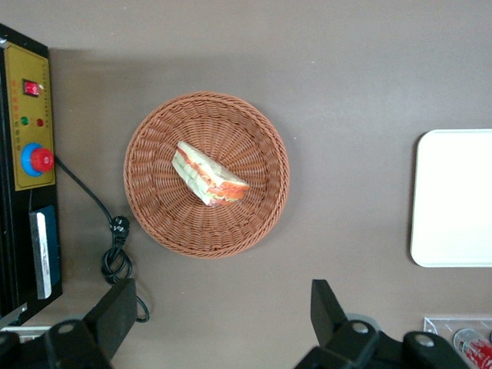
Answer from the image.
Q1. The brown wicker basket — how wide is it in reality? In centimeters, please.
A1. 28.8

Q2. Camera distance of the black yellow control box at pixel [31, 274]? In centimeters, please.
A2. 50.6

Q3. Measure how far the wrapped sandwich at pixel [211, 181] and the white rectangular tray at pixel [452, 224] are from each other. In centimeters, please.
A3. 47.7

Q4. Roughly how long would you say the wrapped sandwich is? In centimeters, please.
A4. 13.8

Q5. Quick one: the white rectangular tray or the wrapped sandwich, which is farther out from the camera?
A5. white rectangular tray

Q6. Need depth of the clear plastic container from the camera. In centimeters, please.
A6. 60.7

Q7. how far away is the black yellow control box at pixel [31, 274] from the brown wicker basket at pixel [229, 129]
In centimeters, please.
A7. 42.5

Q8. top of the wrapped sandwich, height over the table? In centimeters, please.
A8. 13.0

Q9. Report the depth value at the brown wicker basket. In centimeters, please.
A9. 55.0

